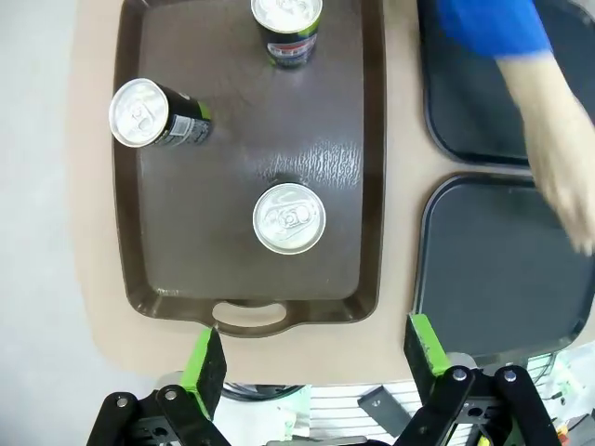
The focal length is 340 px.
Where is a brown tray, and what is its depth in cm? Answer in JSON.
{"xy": [372, 186], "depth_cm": 34.6}
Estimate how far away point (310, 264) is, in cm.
37.0
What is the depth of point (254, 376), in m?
0.410
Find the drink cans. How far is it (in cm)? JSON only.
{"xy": [289, 218], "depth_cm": 23.5}
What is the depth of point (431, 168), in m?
0.351
